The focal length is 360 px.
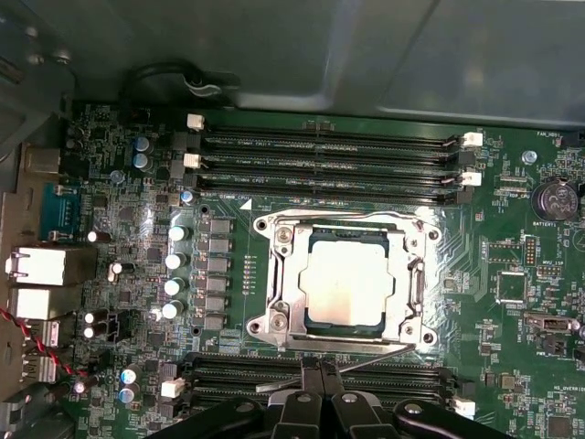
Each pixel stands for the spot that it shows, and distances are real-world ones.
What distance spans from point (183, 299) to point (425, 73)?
0.16 metres

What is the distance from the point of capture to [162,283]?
198mm

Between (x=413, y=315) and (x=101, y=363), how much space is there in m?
0.17

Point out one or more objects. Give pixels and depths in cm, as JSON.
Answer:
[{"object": "cpu cover", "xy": [284, 275], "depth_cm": 19.2}]

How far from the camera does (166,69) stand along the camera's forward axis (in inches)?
6.28

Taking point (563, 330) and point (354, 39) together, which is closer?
point (354, 39)

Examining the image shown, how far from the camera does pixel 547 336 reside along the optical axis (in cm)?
19.3

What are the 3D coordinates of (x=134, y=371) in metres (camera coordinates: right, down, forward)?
(-0.083, 0.078, 0.190)

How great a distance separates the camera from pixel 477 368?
19.6cm

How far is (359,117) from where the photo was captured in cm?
20.1

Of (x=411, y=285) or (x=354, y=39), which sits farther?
(x=411, y=285)

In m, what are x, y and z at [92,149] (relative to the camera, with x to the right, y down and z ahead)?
(-0.111, -0.042, 0.201)

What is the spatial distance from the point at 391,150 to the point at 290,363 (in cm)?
12.8

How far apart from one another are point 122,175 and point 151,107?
4.1 centimetres

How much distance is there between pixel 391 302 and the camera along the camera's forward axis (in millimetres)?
190

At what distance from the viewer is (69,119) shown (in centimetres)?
20.1

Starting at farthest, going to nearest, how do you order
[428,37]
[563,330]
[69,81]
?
[563,330] → [69,81] → [428,37]

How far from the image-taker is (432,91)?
6.68 inches
